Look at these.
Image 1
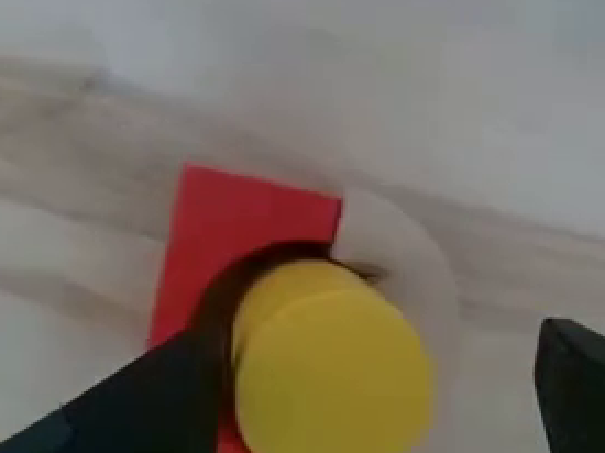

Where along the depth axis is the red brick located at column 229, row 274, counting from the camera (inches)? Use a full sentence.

The picture puts the red brick located at column 229, row 274 at a depth of 5.3 inches.

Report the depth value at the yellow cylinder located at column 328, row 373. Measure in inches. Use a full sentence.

Relative to the camera, the yellow cylinder located at column 328, row 373 sits at a depth of 4.0 inches.

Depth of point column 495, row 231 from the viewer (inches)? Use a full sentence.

Point column 495, row 231 lies at roughly 6.7 inches from the camera.

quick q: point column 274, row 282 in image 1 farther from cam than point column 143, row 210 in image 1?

No

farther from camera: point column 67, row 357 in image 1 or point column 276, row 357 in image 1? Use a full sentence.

Between point column 67, row 357 in image 1 and point column 276, row 357 in image 1, the one lying at greater depth is point column 67, row 357 in image 1.

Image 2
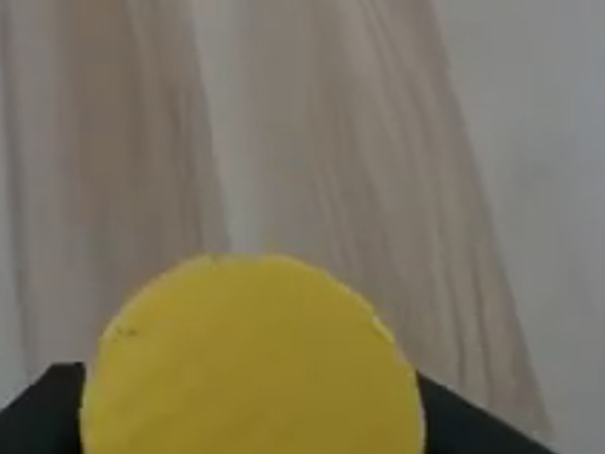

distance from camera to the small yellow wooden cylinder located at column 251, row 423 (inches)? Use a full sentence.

The scene depth at the small yellow wooden cylinder located at column 251, row 423 is 3.2 inches.

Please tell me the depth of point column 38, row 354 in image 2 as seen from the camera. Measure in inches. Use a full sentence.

In camera coordinates, point column 38, row 354 in image 2 has a depth of 5.5 inches.

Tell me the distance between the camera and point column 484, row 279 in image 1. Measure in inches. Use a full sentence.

The z-distance from the camera to point column 484, row 279 in image 1 is 6.7 inches.

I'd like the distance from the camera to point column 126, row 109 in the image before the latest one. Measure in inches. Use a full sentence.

The distance between the camera and point column 126, row 109 in the image before the latest one comes out to 6.3 inches.

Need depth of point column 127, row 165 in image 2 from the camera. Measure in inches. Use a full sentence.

Point column 127, row 165 in image 2 is at a depth of 6.1 inches.

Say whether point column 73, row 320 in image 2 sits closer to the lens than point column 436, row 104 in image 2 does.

Yes

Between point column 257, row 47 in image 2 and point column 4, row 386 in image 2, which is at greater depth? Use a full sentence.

Comparing how far point column 257, row 47 in image 2 and point column 4, row 386 in image 2 are from the camera, the farther is point column 257, row 47 in image 2.

